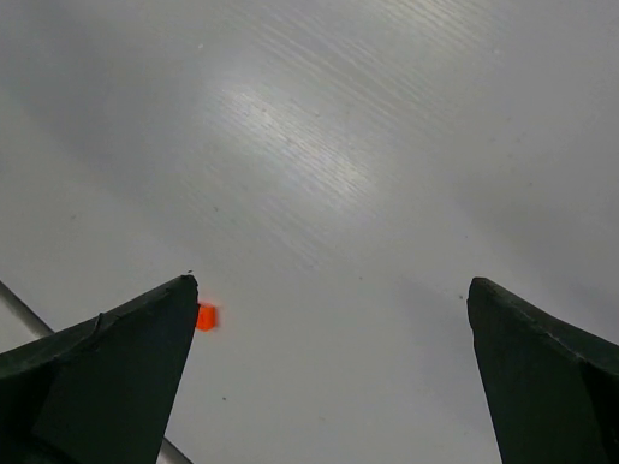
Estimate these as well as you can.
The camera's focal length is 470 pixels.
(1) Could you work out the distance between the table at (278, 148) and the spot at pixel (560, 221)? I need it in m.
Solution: 0.161
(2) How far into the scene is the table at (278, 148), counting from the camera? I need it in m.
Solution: 0.284
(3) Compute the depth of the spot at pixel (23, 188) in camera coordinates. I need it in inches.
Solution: 15.6
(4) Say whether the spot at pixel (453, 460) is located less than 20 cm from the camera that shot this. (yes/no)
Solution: no
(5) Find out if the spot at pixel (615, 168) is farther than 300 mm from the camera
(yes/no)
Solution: no
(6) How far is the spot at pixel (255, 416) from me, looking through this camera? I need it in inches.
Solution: 13.3
